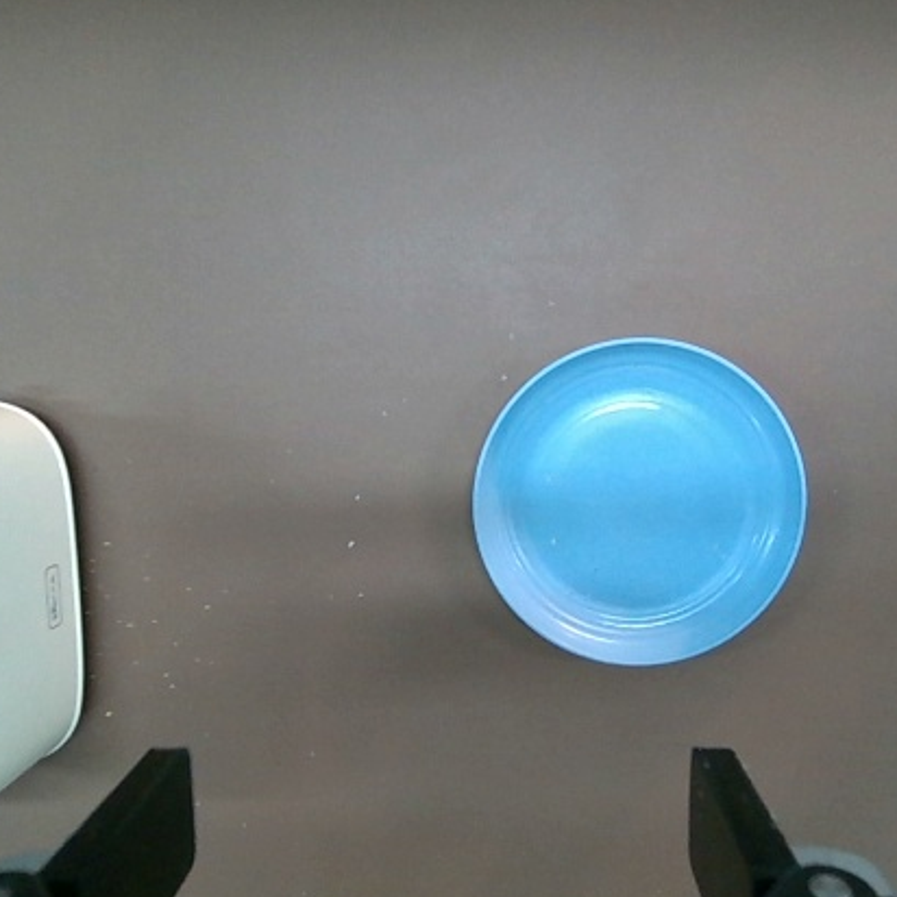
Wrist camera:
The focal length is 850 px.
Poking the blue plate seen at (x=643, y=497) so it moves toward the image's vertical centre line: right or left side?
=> right
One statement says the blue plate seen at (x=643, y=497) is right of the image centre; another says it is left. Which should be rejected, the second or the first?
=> the second
